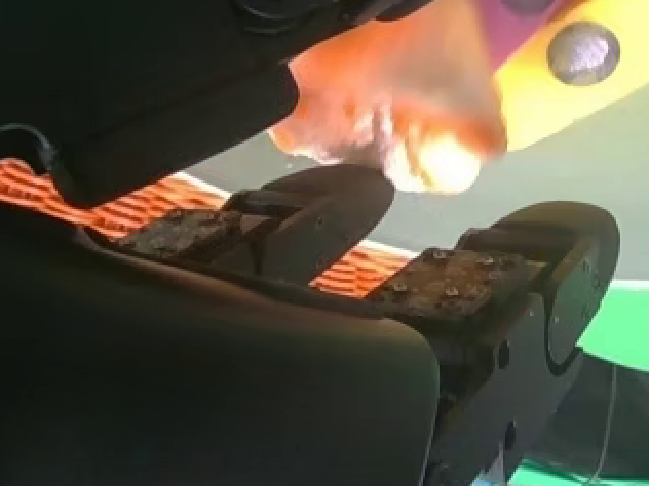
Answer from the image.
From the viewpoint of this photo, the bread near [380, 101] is 125 mm away.
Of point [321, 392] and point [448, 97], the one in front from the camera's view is point [321, 392].
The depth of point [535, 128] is 200 mm.
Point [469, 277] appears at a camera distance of 106 mm.
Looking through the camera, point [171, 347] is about 65 mm away.
